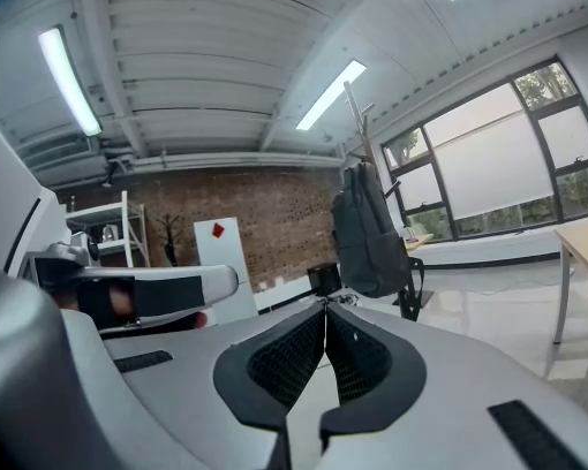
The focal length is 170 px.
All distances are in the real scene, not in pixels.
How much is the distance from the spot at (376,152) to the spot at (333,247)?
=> 2.14 m
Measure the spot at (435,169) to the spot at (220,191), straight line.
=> 3.59 m
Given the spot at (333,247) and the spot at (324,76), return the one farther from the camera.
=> the spot at (333,247)
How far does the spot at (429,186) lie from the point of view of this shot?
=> 2.34 m
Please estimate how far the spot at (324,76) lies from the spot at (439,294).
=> 3.00 m
